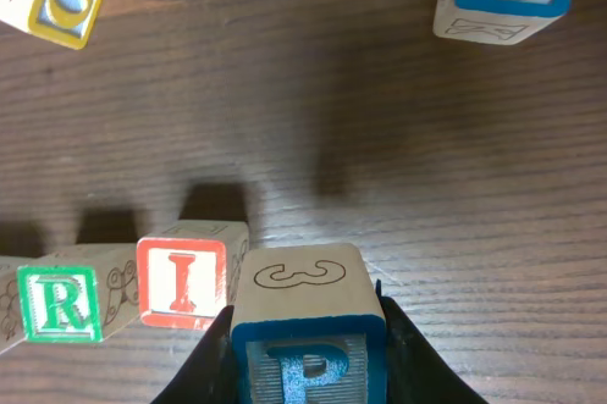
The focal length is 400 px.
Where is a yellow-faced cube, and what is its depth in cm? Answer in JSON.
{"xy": [47, 5], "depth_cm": 13.0}
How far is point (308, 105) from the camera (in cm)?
14.6
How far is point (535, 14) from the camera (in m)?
0.106
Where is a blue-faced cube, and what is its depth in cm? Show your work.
Location: (309, 326)
Endpoints: (231, 330), (385, 330)
Size in pixels = 385 - 231 = 154 px
Real size ≈ 2.8 cm
Depth = focal length × real size / size in pixels = 400 × 2.8 / 154 = 7.3 cm
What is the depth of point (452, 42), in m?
0.137
